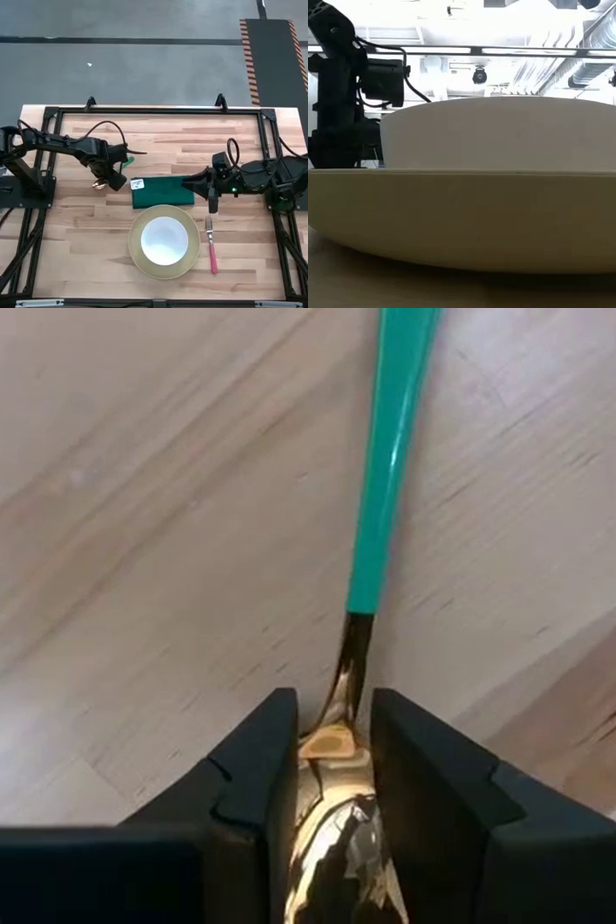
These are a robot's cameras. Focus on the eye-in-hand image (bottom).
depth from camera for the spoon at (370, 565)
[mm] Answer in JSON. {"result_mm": 101}
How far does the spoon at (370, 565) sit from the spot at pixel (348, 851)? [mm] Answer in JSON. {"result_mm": 57}
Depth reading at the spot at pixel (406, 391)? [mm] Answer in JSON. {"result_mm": 92}
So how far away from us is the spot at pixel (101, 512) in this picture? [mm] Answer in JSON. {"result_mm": 99}
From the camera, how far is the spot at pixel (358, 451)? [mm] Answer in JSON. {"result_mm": 99}
